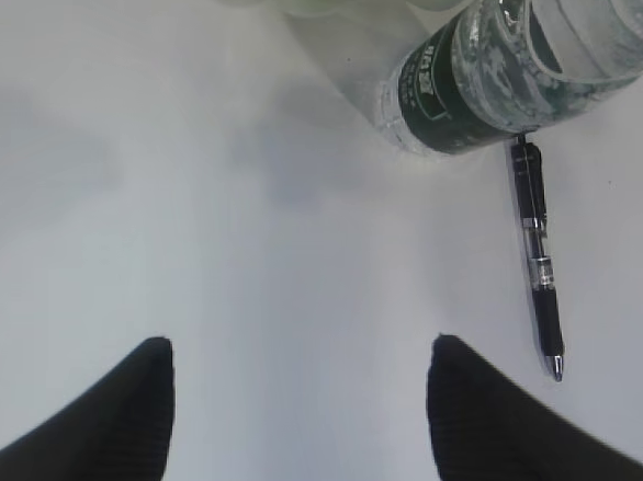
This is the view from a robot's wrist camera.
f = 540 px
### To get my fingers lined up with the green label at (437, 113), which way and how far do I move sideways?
right by 0.06 m

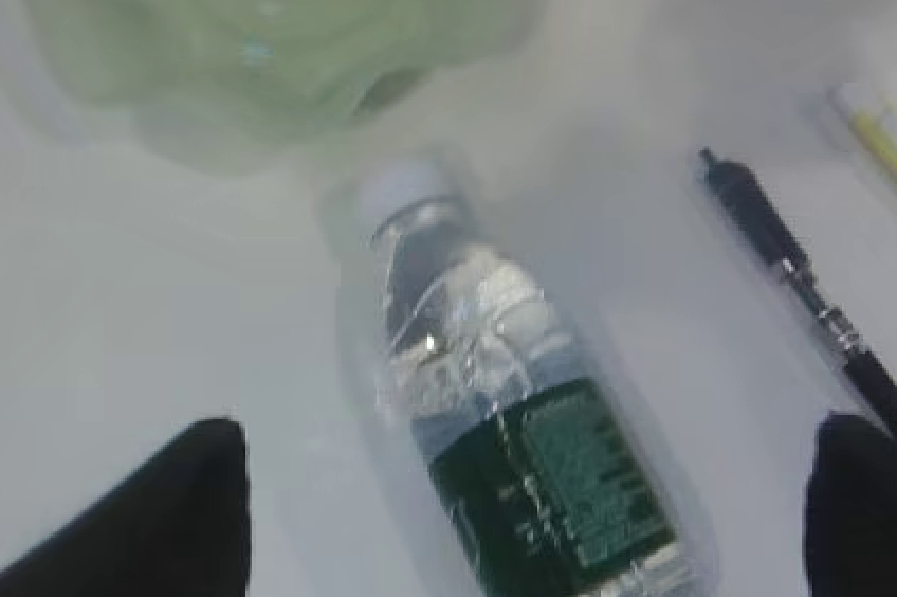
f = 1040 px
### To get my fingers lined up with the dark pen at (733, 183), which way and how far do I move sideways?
right by 0.08 m

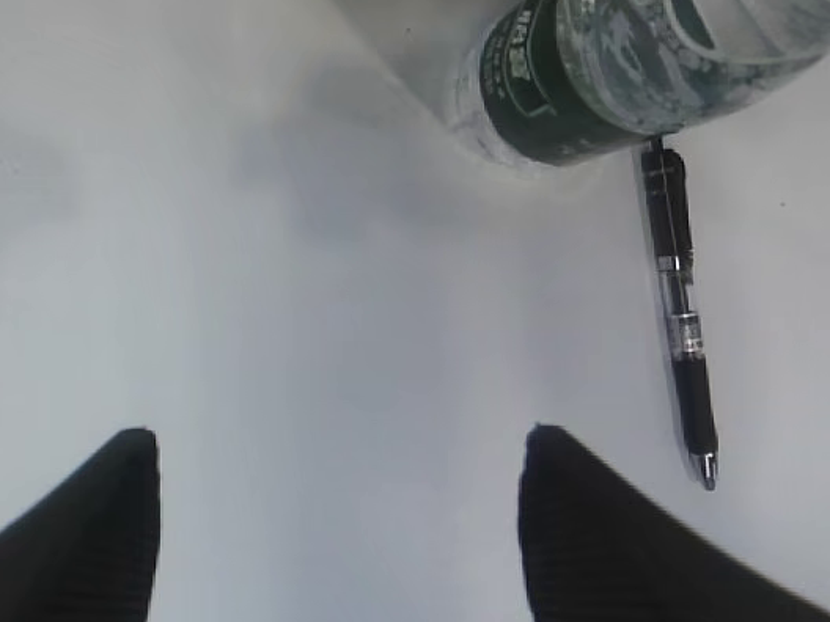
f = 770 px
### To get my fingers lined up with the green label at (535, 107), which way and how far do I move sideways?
right by 0.06 m

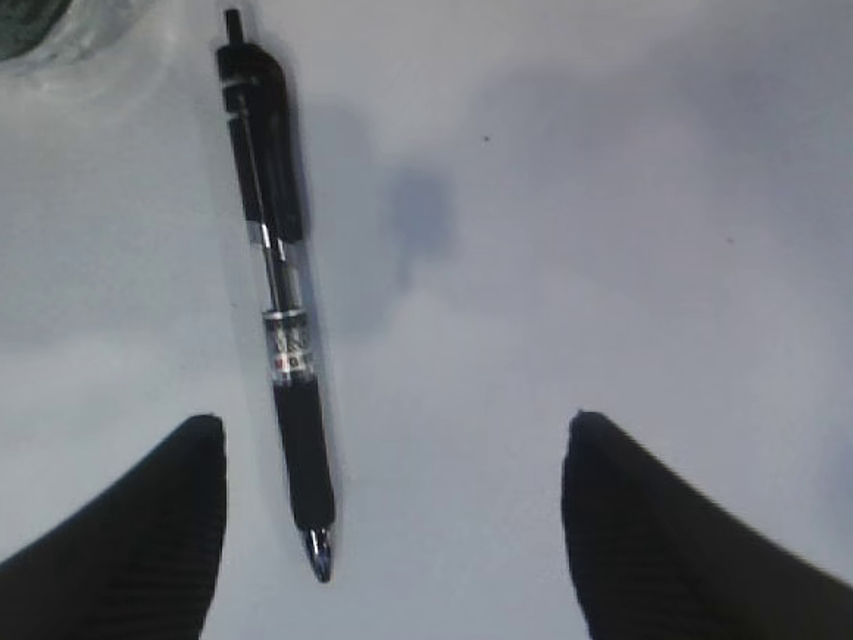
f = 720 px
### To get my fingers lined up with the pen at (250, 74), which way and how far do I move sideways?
left by 0.03 m

